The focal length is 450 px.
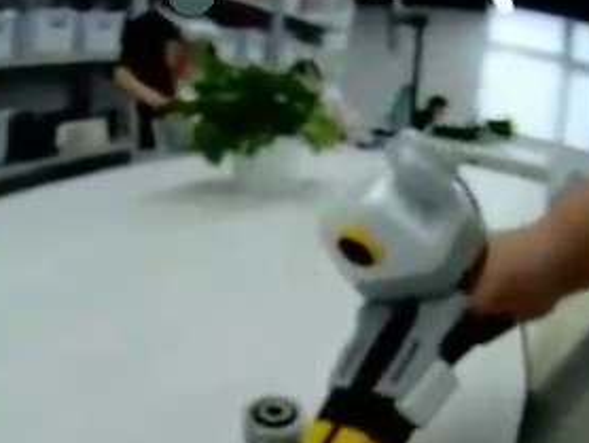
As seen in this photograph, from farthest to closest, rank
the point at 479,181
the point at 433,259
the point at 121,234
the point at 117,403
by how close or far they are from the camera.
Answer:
1. the point at 479,181
2. the point at 121,234
3. the point at 117,403
4. the point at 433,259

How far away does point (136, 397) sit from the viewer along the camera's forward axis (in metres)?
0.307

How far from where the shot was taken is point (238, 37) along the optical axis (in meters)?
3.364

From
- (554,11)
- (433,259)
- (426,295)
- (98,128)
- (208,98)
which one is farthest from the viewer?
(554,11)

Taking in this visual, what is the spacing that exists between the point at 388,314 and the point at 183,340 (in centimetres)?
21.5

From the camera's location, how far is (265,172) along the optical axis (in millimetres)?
980

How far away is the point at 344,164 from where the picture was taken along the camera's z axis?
1484 mm

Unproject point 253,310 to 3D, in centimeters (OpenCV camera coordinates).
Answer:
(-4.2, 9.1, 45.5)

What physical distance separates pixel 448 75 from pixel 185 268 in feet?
16.409

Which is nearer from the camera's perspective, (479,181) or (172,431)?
(172,431)

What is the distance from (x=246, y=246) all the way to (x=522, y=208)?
83.2 cm

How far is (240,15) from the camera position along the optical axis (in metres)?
3.484

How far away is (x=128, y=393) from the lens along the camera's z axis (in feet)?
1.021

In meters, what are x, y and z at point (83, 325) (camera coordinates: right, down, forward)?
(-0.213, 0.095, 0.409)

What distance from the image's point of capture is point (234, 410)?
301mm

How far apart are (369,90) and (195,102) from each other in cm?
463.9

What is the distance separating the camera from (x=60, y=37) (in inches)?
77.13

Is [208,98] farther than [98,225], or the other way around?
[208,98]

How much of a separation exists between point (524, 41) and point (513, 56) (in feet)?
0.788

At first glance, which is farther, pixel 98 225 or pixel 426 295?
pixel 98 225

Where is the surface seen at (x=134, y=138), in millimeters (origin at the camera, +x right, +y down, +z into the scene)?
(-900, -509, 2460)

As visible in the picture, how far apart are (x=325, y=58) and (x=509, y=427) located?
4.505m

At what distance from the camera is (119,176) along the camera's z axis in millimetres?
1203
